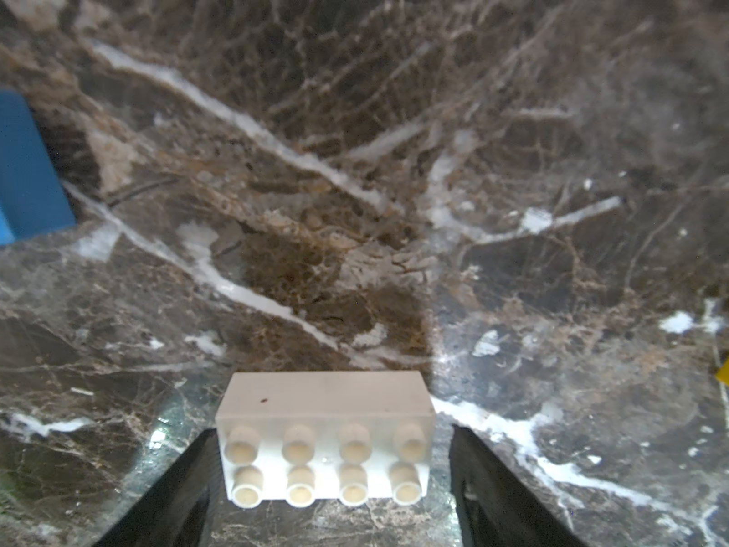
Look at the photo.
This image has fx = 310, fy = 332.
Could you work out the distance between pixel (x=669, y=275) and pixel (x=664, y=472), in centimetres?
about 8.5 cm
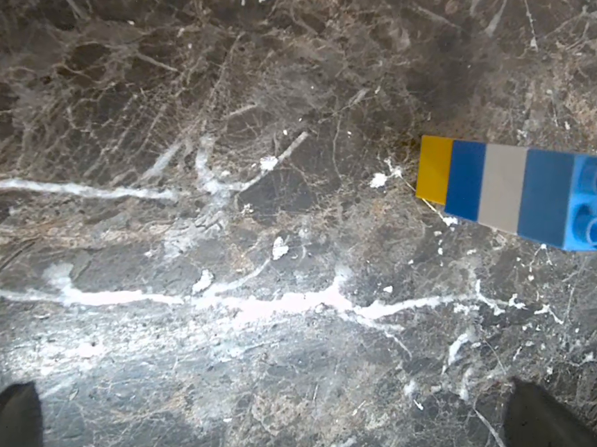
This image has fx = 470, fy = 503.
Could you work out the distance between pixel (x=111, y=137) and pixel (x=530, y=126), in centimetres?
about 24.3 cm
